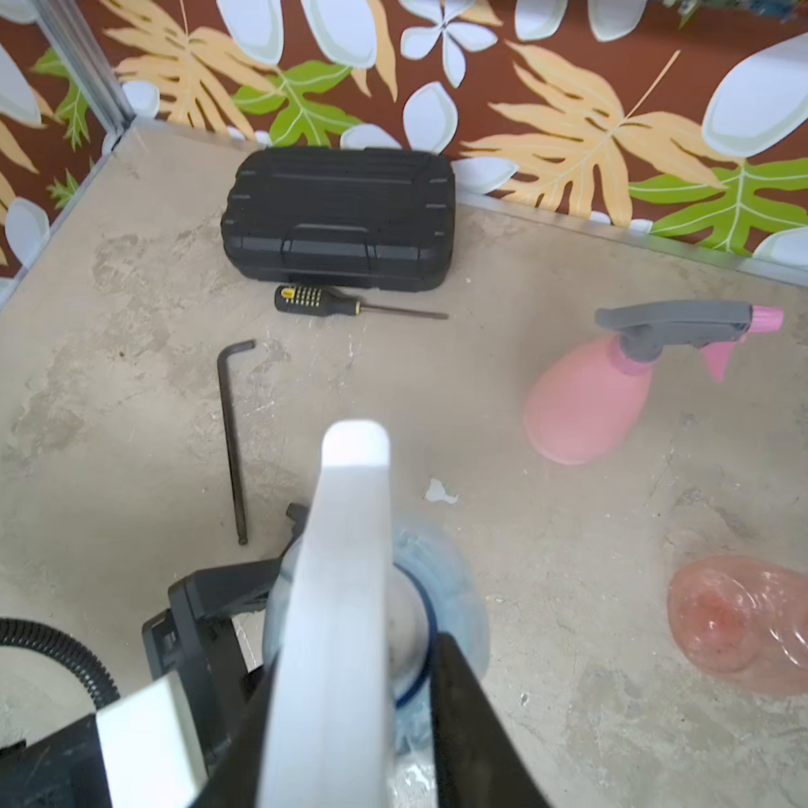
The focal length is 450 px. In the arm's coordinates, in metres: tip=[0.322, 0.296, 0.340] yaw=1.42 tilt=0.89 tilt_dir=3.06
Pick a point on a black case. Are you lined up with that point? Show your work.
Black case: at (333, 217)
Where the gripper would land if it went straight down: (396, 631)
Gap right in the picture ≈ -0.056 m
Gap up in the picture ≈ 0.364 m
Picture right, in the arm's axes = (cos(yaw), sin(yaw)) = (cos(1.42), sin(1.42)) = (0.150, 0.989)
Picture up, in the arm's axes = (-sin(yaw), cos(yaw)) = (-0.989, 0.150)
Move = gap right × picture right + gap up × picture up = -0.056 × (0.150, 0.989) + 0.364 × (-0.989, 0.150) = (-0.368, -0.001) m
New position = tip + move = (0.322, 0.296) + (-0.368, -0.001) = (-0.046, 0.295) m
Length of the move = √((-0.368)² + (-0.001)²) = 0.368 m
Lined up (within 0.02 m)? 0.368 ≥ 0.02, so no
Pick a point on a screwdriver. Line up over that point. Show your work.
Screwdriver: at (297, 298)
Where the gripper would land if it went straight down: (396, 631)
Gap right in the picture ≈ -0.101 m
Gap up in the picture ≈ 0.304 m
Picture right, in the arm's axes = (cos(yaw), sin(yaw)) = (cos(1.42), sin(1.42)) = (0.150, 0.989)
Picture up, in the arm's axes = (-sin(yaw), cos(yaw)) = (-0.989, 0.150)
Move = gap right × picture right + gap up × picture up = -0.101 × (0.150, 0.989) + 0.304 × (-0.989, 0.150) = (-0.316, -0.054) m
New position = tip + move = (0.322, 0.296) + (-0.316, -0.054) = (0.006, 0.242) m
Length of the move = √((-0.316)² + (-0.054)²) = 0.321 m
Lined up to begin with (within 0.02 m)? 0.321 ≥ 0.02, so no
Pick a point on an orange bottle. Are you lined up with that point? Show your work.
Orange bottle: at (768, 629)
Where the gripper would land if it went straight down: (396, 631)
Gap right in the picture ≈ 0.243 m
Gap up in the picture ≈ 0.005 m
Picture right, in the arm's axes = (cos(yaw), sin(yaw)) = (cos(1.42), sin(1.42)) = (0.150, 0.989)
Picture up, in the arm's axes = (-sin(yaw), cos(yaw)) = (-0.989, 0.150)
Move = gap right × picture right + gap up × picture up = 0.243 × (0.150, 0.989) + 0.005 × (-0.989, 0.150) = (0.032, 0.241) m
New position = tip + move = (0.322, 0.296) + (0.032, 0.241) = (0.354, 0.537) m
Length of the move = √(0.032² + 0.241²) = 0.243 m
Lined up (within 0.02 m)? 0.243 ≥ 0.02, so no
